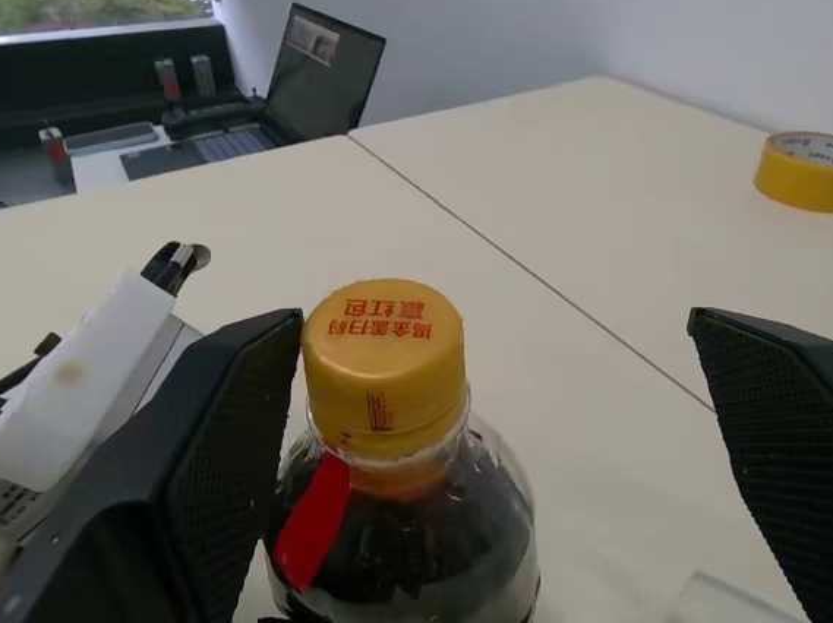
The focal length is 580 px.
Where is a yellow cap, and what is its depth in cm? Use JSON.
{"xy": [384, 338], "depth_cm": 9.3}
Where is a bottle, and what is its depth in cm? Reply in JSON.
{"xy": [401, 519], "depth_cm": 10.6}
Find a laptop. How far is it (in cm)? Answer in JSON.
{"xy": [330, 59], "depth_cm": 93.2}
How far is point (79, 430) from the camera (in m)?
0.097
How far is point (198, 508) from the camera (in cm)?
6.2
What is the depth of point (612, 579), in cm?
22.8
